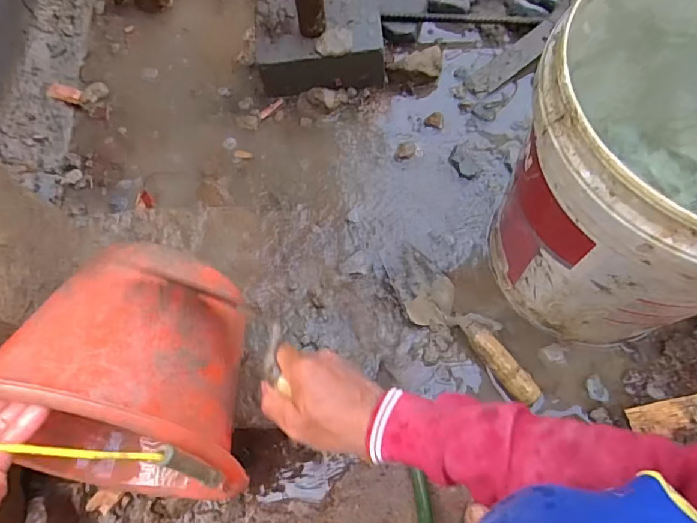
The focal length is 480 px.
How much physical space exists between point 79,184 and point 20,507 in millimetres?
462

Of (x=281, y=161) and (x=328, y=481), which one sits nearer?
(x=328, y=481)

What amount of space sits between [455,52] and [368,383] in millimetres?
657

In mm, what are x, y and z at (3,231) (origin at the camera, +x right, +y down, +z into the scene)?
(-400, -35, 569)

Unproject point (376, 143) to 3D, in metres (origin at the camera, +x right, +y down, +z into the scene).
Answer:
(0.045, -0.192, 0.781)

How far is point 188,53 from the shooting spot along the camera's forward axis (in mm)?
870

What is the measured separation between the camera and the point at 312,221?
2.414 feet

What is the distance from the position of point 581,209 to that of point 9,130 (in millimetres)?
842

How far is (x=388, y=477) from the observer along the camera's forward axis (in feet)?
1.95

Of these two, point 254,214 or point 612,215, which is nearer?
point 612,215

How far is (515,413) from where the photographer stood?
1.225 feet

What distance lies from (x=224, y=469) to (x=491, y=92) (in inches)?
27.38

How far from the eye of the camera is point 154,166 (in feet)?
2.61

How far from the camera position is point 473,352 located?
2.092ft

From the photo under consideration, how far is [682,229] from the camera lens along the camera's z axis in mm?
333

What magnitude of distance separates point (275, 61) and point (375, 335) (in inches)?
17.79

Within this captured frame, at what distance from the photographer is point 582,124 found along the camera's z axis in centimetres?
35.2

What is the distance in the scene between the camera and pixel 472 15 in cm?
86.1

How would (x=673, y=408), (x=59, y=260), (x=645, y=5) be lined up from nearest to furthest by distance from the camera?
1. (x=645, y=5)
2. (x=673, y=408)
3. (x=59, y=260)

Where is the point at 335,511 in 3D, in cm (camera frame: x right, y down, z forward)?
(-1.6, 30.5, 58.7)

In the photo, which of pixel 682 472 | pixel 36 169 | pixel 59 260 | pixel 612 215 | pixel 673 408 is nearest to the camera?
pixel 682 472

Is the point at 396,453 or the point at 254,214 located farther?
the point at 254,214

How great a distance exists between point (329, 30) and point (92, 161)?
43.9cm
